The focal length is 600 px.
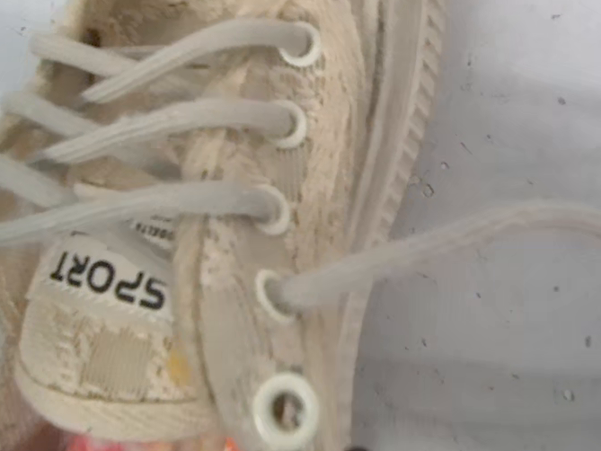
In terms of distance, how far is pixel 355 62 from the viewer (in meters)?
0.115

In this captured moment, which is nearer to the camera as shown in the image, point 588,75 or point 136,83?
point 136,83

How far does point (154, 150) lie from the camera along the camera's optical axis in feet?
0.389

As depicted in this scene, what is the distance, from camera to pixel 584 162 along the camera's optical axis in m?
0.161

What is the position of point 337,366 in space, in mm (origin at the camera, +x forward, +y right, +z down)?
(93, 6, 19)

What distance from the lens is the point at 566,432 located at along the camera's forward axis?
15.8 centimetres

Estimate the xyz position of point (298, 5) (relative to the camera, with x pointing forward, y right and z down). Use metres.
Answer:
(0.119, 0.000, -0.042)

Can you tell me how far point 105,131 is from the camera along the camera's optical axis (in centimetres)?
11.8

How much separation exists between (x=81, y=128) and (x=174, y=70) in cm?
2.2

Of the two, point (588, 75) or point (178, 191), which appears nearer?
point (178, 191)

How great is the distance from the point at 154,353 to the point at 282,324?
0.035 metres

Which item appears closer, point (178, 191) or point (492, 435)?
point (178, 191)

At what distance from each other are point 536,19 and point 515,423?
104 millimetres

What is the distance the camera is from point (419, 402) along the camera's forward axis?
17.1 cm

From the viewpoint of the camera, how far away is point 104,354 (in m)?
0.121

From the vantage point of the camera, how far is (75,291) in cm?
12.3

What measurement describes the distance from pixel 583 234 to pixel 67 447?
0.133 m

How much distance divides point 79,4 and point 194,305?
0.292 feet

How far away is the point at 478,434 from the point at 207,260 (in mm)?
101

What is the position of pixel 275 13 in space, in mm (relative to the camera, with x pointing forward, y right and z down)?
(121, -5, -41)

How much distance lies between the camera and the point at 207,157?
109 millimetres
